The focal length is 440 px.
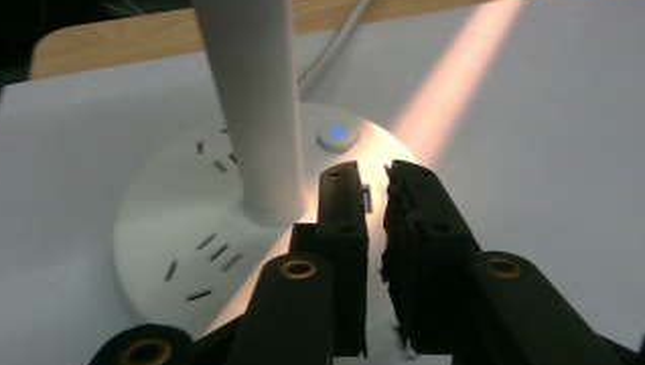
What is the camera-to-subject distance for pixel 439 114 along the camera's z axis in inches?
9.24

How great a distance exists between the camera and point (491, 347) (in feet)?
0.20

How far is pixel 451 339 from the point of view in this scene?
77 millimetres

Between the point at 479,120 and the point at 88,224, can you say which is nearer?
the point at 88,224

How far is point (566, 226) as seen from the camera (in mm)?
186

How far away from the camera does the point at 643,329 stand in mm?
156

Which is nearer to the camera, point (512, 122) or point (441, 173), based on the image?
point (441, 173)

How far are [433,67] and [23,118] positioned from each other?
9.09 inches

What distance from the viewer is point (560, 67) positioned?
26.0cm

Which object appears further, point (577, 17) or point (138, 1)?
point (138, 1)

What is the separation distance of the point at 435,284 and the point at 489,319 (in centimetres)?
1.4

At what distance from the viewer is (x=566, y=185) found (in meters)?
0.20

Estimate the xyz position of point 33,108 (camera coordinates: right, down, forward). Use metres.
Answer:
(-0.159, -0.041, 0.245)

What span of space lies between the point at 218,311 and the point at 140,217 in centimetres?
4.9

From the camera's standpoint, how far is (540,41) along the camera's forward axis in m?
0.28

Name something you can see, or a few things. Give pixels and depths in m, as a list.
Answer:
- stem (248,71): 0.108 m
- blue-lit button (337,132): 0.182 m

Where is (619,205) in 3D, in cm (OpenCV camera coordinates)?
(13.3, 1.1, 19.3)

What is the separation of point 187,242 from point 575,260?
0.495 feet
